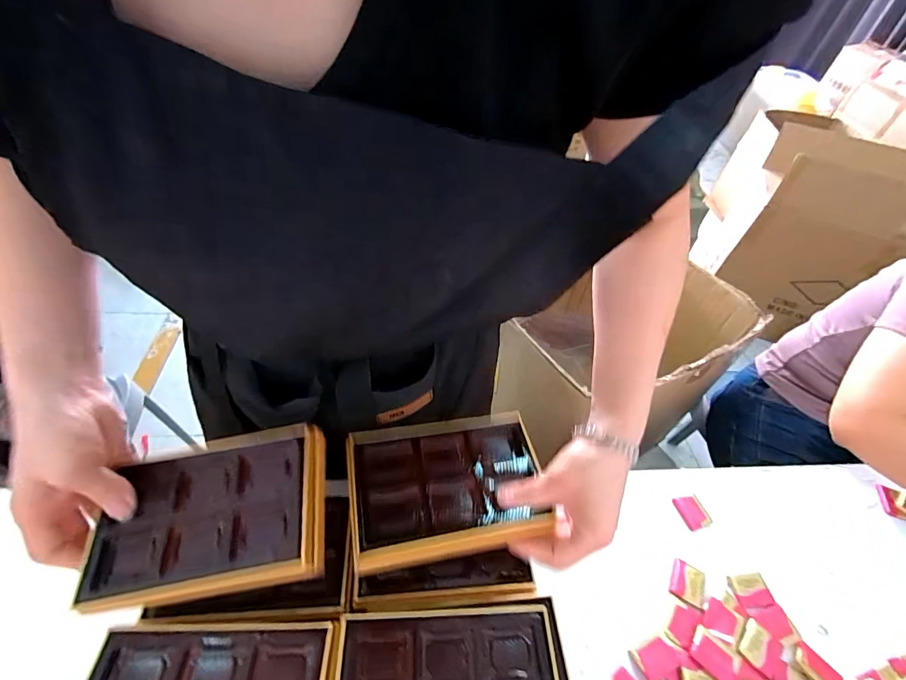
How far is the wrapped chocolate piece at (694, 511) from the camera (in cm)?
49.1
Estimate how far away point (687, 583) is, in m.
0.434
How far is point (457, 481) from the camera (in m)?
0.341
